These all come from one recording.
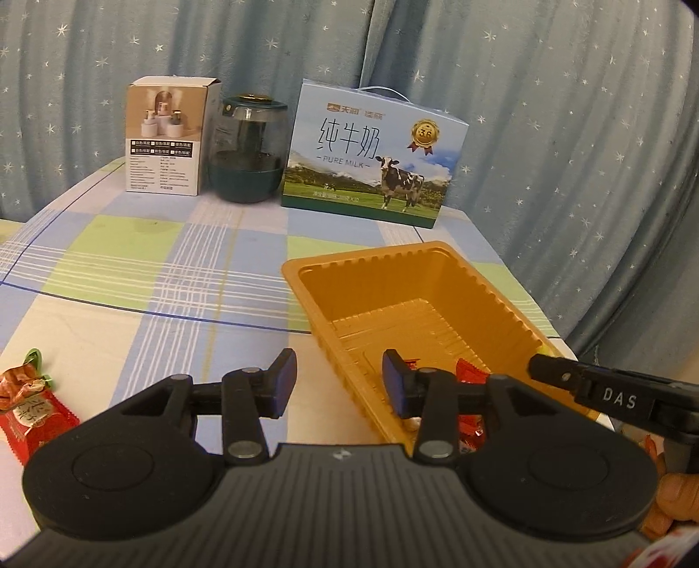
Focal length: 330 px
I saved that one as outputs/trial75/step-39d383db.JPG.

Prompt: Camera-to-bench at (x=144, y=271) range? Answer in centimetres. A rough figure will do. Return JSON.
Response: {"value_cm": 32}

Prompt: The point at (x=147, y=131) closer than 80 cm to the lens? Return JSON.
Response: {"value": true}

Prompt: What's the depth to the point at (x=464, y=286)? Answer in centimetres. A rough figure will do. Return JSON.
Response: {"value_cm": 35}

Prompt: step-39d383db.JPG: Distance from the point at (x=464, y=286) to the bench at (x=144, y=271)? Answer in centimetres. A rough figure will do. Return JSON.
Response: {"value_cm": 37}

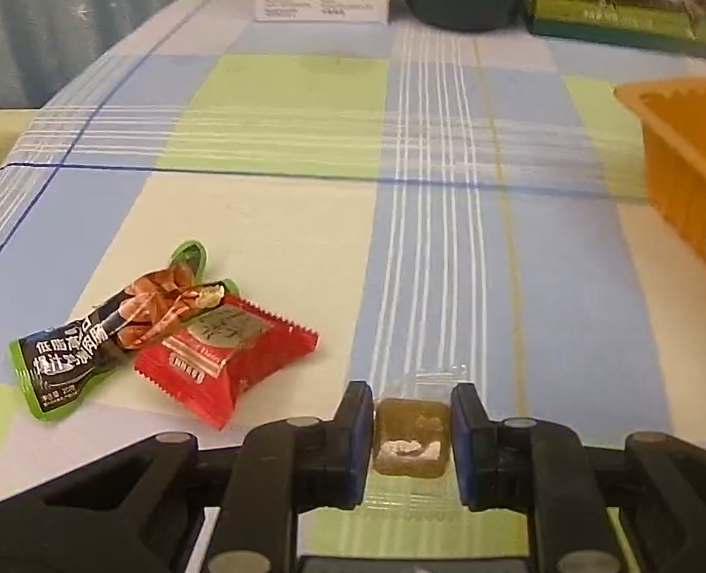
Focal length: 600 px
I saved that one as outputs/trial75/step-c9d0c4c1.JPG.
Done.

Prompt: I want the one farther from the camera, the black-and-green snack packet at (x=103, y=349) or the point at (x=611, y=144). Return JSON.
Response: {"value": "point at (x=611, y=144)"}

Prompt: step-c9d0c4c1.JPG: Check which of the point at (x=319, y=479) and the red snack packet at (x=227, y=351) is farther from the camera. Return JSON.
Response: {"value": "red snack packet at (x=227, y=351)"}

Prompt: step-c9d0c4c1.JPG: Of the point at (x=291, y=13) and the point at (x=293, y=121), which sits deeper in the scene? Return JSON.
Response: {"value": "point at (x=291, y=13)"}

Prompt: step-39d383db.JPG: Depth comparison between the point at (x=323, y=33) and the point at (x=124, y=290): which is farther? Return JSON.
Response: {"value": "point at (x=323, y=33)"}

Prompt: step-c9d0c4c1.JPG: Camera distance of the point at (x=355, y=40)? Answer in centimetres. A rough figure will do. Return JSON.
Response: {"value_cm": 51}

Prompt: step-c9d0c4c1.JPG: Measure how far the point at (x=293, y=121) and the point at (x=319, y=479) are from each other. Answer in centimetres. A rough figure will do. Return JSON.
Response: {"value_cm": 35}

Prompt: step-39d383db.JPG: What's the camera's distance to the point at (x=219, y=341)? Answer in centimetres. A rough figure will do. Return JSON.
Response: {"value_cm": 28}

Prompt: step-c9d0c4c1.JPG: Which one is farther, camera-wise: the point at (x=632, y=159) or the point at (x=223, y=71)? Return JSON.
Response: {"value": "point at (x=223, y=71)"}

